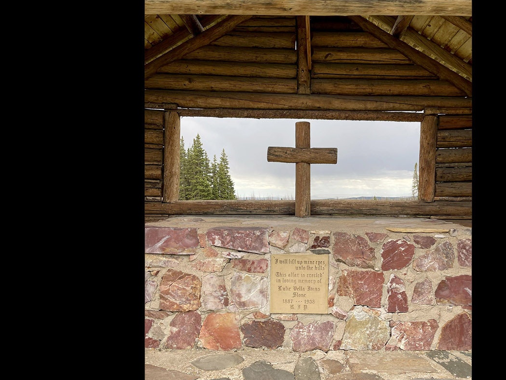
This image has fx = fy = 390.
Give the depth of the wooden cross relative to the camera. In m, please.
~3.59 m
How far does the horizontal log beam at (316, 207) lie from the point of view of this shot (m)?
~3.84 m
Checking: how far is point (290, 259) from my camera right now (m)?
~2.88 m
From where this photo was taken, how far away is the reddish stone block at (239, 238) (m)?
~2.88 m
